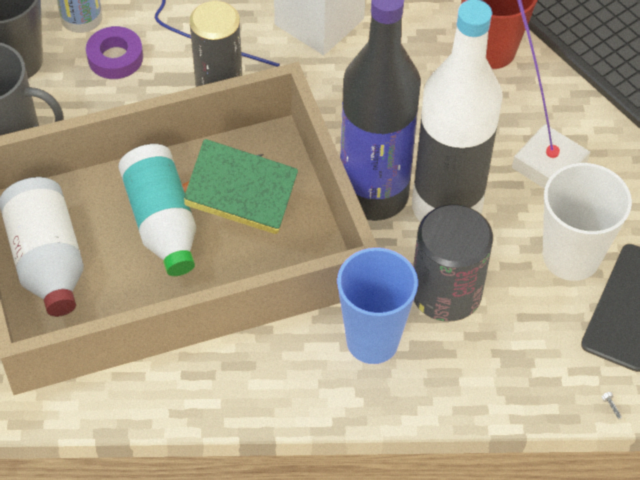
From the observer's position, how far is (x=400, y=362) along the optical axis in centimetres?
146.6

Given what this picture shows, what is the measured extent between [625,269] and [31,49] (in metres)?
0.69

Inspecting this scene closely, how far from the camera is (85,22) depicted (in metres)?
1.69

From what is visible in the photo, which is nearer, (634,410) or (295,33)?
(634,410)

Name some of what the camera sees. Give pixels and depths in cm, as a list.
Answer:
- cup (584, 210): 152.1 cm

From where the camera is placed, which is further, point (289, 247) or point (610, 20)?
point (610, 20)

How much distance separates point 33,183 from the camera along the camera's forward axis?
1.50 metres

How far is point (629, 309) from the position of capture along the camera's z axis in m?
1.49

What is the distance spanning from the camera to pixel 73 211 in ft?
5.12

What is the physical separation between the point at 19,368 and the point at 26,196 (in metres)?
0.19

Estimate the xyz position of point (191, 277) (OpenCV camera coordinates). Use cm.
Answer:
(-13.3, 3.9, 151.5)

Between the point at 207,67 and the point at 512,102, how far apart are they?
1.144ft

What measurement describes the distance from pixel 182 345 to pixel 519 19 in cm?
51.2

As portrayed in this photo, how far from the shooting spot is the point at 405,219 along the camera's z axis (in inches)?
61.50

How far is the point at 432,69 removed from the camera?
5.505 feet

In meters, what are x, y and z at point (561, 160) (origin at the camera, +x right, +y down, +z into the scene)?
(0.260, -0.085, 1.576)

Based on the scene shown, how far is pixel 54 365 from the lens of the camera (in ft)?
4.66

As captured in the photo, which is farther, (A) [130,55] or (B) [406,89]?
(A) [130,55]
